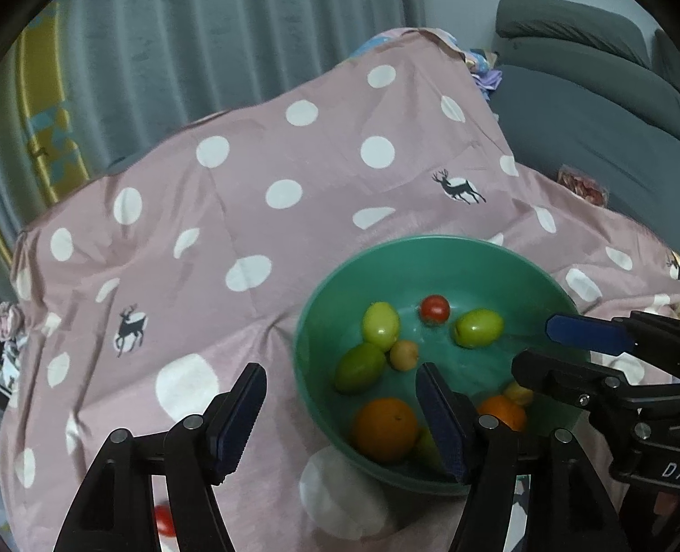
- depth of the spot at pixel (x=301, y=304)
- About 27.1 cm.
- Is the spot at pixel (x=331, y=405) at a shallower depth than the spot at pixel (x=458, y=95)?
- Yes.
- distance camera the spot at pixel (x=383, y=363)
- About 21.5 cm.
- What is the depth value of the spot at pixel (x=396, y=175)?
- About 50.6 cm.
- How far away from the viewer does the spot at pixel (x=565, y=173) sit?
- About 40.4 cm.
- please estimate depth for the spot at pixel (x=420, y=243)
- About 24.0 cm.
